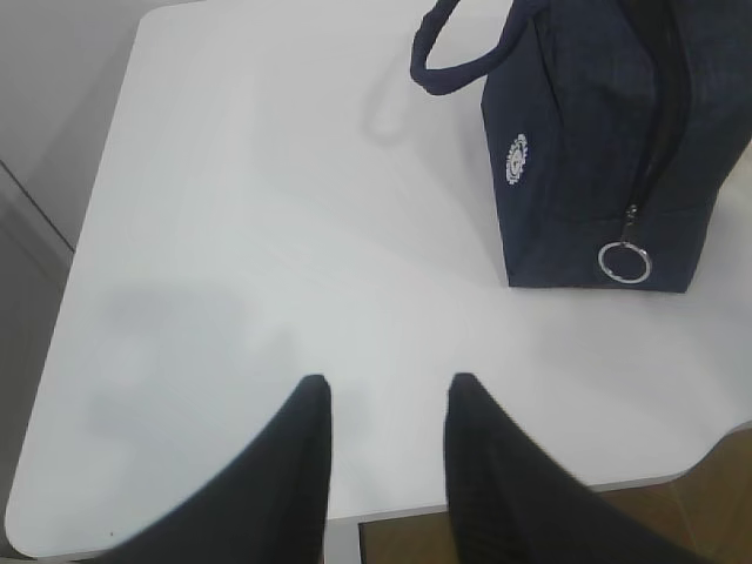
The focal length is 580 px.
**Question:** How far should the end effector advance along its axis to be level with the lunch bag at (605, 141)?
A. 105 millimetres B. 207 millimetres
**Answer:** B

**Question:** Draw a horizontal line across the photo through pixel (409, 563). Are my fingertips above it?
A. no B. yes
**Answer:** B

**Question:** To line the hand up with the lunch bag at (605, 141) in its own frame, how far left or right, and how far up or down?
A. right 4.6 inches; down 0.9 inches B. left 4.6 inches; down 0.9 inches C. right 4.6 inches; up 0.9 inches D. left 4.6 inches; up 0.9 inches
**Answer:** C

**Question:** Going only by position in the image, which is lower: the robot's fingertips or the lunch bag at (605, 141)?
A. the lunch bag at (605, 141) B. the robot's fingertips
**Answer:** B

